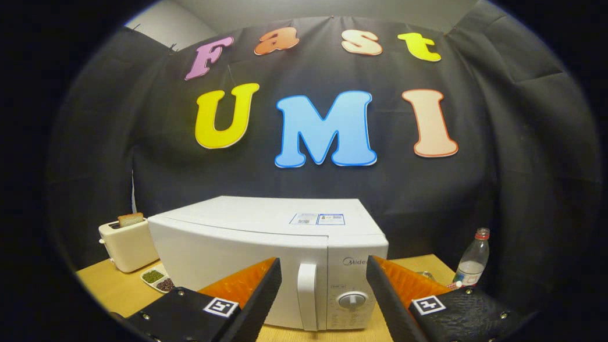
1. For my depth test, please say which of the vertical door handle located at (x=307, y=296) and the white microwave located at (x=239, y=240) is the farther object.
the white microwave
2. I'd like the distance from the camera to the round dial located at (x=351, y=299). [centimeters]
18.4cm
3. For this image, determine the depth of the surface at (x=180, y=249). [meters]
0.222m
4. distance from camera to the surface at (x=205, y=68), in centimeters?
78.1cm
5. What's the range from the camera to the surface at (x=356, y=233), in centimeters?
21.5cm
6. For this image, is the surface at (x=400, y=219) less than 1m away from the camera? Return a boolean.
true
